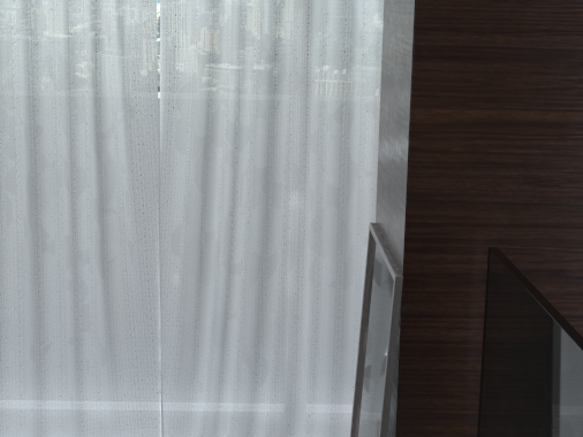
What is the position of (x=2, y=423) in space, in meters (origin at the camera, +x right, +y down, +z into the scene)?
(-1.10, 0.78, 3.88)

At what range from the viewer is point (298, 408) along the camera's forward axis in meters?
3.91

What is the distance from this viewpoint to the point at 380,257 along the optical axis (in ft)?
7.79

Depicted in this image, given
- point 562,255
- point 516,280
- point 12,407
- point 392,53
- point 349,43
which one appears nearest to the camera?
point 516,280

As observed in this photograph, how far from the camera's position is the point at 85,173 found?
12.2 feet

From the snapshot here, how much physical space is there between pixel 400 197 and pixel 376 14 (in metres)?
1.65

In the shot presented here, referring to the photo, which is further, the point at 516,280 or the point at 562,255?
the point at 562,255

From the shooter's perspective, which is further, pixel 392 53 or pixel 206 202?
pixel 206 202

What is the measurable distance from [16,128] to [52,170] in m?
0.20

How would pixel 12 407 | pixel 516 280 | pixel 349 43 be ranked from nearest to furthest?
pixel 516 280 → pixel 349 43 → pixel 12 407

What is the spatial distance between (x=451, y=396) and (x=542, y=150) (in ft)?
1.78

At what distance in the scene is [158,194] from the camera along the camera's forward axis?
12.2 feet

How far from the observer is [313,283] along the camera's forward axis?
3.85 meters

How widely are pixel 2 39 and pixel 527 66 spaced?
7.28 feet

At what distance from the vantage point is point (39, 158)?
365 centimetres

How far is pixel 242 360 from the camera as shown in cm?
390

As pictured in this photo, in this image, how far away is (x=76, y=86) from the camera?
3.63m

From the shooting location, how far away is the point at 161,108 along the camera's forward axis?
12.0 feet

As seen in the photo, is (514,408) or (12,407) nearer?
(514,408)

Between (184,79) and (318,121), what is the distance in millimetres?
509

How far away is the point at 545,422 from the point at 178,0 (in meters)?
2.41

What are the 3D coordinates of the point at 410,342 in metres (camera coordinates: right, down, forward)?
(0.24, 0.25, 2.10)

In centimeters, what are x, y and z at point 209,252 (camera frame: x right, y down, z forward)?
(-30, 12, 376)
